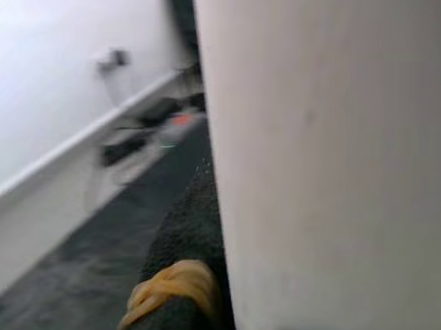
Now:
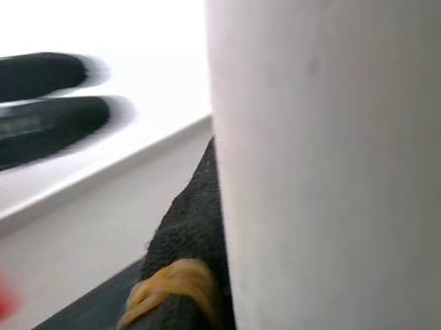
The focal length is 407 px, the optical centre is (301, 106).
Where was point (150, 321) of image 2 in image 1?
on the gripper
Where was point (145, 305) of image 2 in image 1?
on the gripper
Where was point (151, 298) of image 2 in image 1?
on the gripper
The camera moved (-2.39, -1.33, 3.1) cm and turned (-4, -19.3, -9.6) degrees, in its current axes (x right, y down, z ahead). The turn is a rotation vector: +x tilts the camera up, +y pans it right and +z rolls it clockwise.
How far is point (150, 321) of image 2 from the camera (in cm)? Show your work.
Same point in image 1: it moves with the camera, so can't triangulate
Estimated depth ≈ 6.1 cm
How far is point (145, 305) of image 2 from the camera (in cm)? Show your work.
Same point in image 1: it moves with the camera, so can't triangulate
Estimated depth ≈ 6.3 cm
